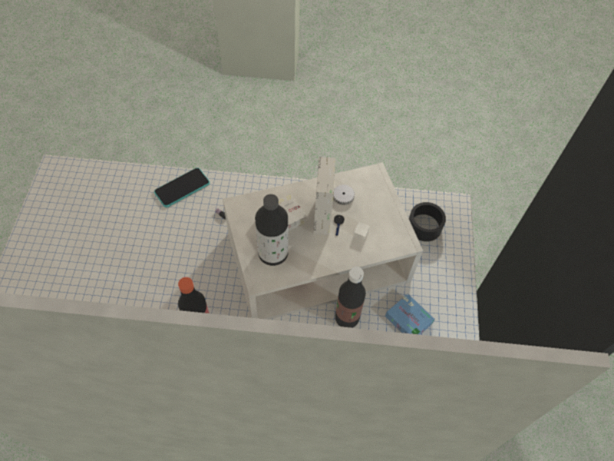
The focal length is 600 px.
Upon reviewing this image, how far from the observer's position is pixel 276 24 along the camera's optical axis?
8.921 feet

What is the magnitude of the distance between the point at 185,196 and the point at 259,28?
1424mm

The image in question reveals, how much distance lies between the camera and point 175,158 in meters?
2.733

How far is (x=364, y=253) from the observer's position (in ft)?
4.430

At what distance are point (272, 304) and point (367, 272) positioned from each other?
0.251 m

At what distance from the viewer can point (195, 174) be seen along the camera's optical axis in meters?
1.639

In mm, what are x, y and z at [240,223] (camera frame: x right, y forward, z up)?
(-154, 1383, 15)

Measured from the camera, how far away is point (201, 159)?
273.5 cm

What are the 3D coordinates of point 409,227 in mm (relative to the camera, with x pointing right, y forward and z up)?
(239, 1389, 6)

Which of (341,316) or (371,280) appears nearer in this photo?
(341,316)

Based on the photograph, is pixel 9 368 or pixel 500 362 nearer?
pixel 500 362

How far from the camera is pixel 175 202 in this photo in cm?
159.3

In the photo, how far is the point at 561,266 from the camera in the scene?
141.1 centimetres

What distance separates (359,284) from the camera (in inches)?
49.71

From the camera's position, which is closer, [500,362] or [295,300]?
[500,362]

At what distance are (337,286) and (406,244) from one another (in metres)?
0.211

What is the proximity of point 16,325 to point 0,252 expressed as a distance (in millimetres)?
1773
